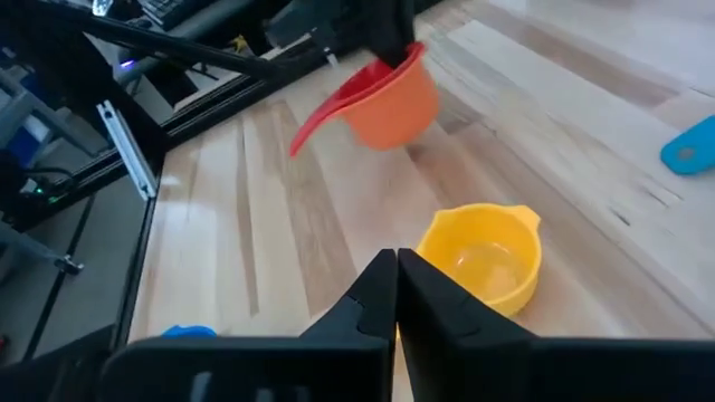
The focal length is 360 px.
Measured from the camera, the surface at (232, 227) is 39 cm away.
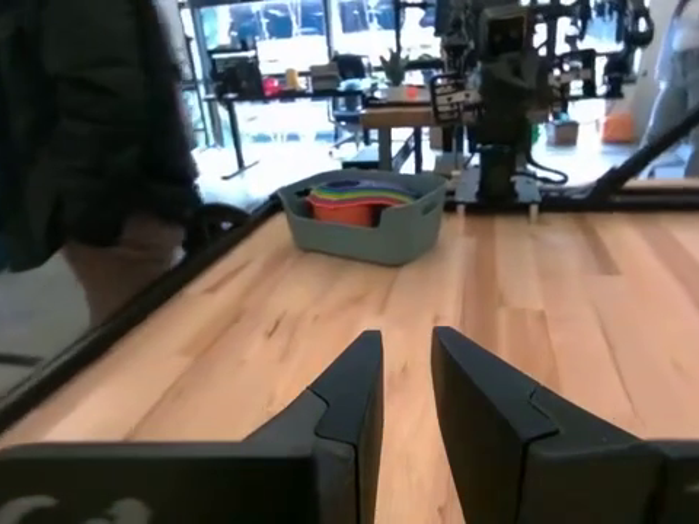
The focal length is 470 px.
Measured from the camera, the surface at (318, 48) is 381 cm away.
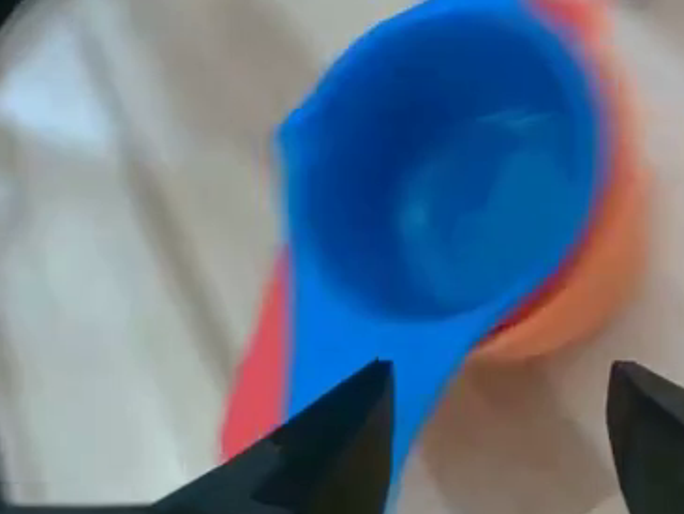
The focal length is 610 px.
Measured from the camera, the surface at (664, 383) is 9 cm away.
